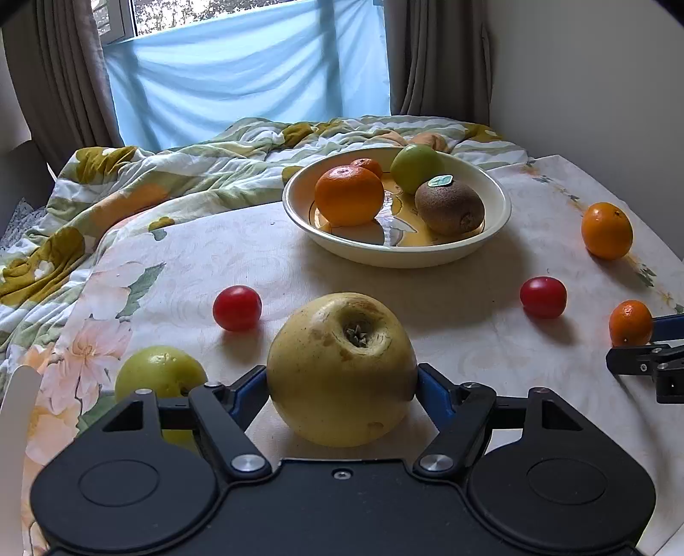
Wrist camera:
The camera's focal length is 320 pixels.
### The surface at 365,66 from the surface at 139,113, distance?
(A) 62.3 centimeters
(B) 106.9 centimeters
(C) 183.4 centimeters
(B) 106.9 centimeters

### farther from camera: the surface at 406,448 than the surface at 438,164?
(A) No
(B) Yes
(A) No

### How far from the camera would you say the surface at 139,113 is?
(A) 62.3 centimeters
(B) 182.1 centimeters
(C) 106.5 centimeters
(C) 106.5 centimeters

### Ranking the surface at 365,66 and the surface at 151,250 by distance from the camera, which comes out farther?
(A) the surface at 365,66
(B) the surface at 151,250
(A) the surface at 365,66

### How far back from the lens is the surface at 335,100?
(A) 556.8 centimeters
(B) 125.3 centimeters
(C) 59.5 centimeters
(D) 264.2 centimeters
(B) 125.3 centimeters

### I want to know how far the surface at 272,264 is from the camera.
(A) 3.9 centimeters
(B) 13.2 centimeters
(C) 7.1 centimeters
(D) 24.3 centimeters
(D) 24.3 centimeters

